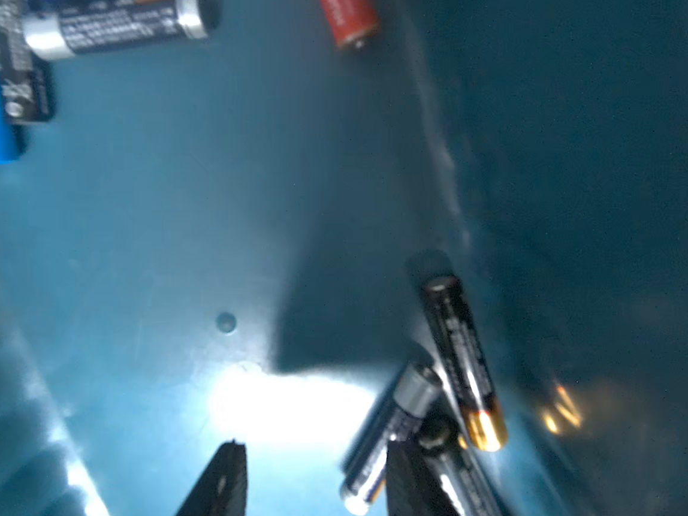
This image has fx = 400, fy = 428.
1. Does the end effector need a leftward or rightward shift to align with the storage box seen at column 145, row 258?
left
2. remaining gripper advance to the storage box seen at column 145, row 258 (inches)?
1.4
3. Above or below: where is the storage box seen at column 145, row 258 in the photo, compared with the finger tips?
above
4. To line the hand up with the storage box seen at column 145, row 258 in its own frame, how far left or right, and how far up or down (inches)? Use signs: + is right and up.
-1.8, 1.3
